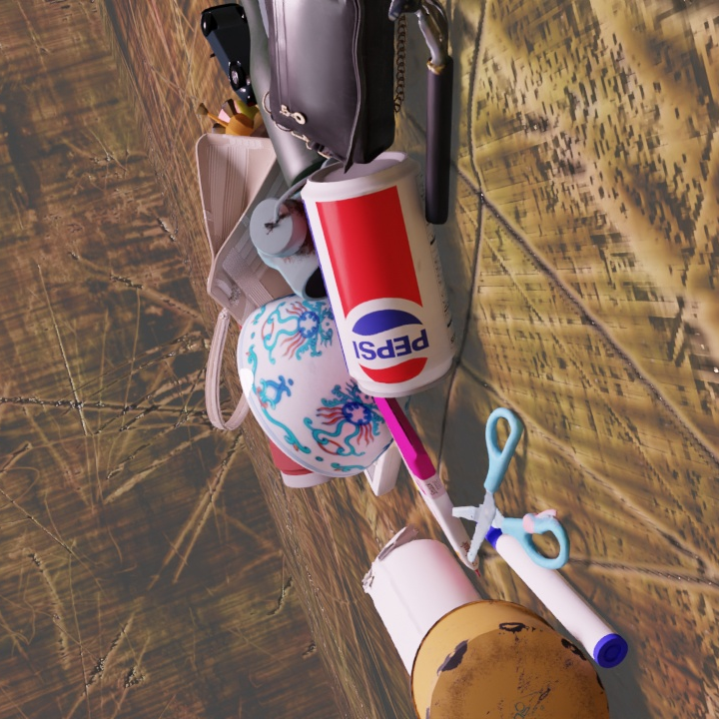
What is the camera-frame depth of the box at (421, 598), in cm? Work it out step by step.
Edges: (410, 526), (408, 671)
True size across the line of sight ≈ 11.6 cm
Apparent size = √((410 - 408)² + (671 - 526)²) = 145 px
Focal length ≈ 920 px
Distance = focal length × true size / apparent size = 920 × 11.6 / 145 = 73.6 cm
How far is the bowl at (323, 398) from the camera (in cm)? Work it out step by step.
Edges: (265, 303), (348, 477)
True size across the line of sight ≈ 13.8 cm
Apparent size = √((348 - 265)² + (477 - 303)²) = 193 px
Distance = focal length × true size / apparent size = 920 × 13.8 / 193 = 65.8 cm
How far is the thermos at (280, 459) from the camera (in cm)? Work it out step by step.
Edges: (238, 368), (326, 482)
True size across the line of sight ≈ 16.3 cm
Apparent size = √((326 - 238)² + (482 - 368)²) = 144 px
Distance = focal length × true size / apparent size = 920 × 16.3 / 144 = 104.1 cm
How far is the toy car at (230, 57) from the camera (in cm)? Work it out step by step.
Edges: (222, 4), (246, 104)
True size across the line of sight ≈ 8.7 cm
Apparent size = √((246 - 222)² + (104 - 4)²) = 103 px
Distance = focal length × true size / apparent size = 920 × 8.7 / 103 = 77.7 cm
